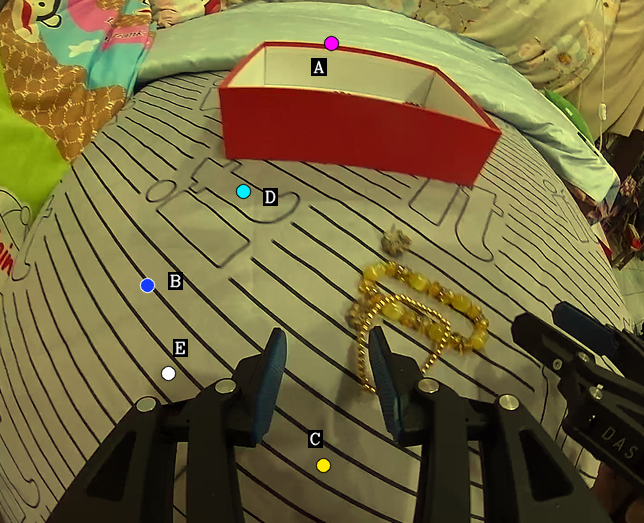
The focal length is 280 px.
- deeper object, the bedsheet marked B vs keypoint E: the bedsheet marked B
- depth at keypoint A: 36.6cm
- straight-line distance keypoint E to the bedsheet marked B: 5.6cm
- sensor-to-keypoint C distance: 10.4cm
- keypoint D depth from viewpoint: 19.0cm
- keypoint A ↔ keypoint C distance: 54.1cm
